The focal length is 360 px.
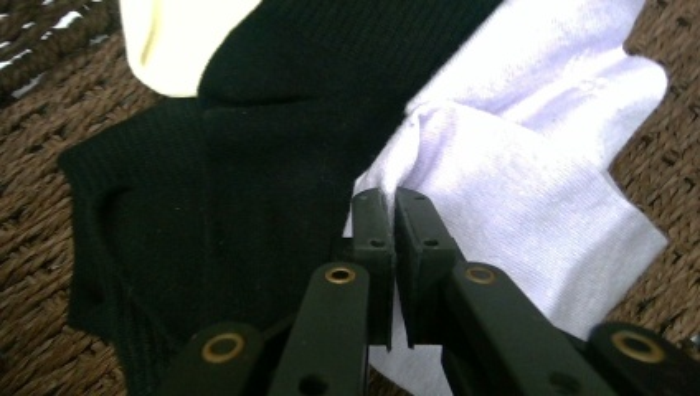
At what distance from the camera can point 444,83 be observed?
0.348ft

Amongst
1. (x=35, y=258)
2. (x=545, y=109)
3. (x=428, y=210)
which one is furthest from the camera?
(x=35, y=258)

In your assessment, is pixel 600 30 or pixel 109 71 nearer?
pixel 600 30

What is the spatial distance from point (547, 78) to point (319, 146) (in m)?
0.07

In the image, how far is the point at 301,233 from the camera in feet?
0.31

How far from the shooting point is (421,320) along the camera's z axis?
77 mm

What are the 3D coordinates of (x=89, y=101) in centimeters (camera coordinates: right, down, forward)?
(-10.2, -3.8, 13.9)

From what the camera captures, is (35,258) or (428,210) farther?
(35,258)

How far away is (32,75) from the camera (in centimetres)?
13.9

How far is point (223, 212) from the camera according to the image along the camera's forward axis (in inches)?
4.31

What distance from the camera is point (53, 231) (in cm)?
13.3

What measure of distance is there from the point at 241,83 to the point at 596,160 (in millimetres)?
112

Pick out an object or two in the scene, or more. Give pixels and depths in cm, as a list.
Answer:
- lilac cloth (530, 188): 10.0 cm
- black cloth (250, 149): 10.8 cm

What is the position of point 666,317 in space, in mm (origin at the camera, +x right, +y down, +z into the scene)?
(117, 44, 130)

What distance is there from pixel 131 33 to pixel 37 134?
0.191ft

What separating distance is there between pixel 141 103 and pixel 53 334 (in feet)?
0.30

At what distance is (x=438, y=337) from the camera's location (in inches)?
3.06

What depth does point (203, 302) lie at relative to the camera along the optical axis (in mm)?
88
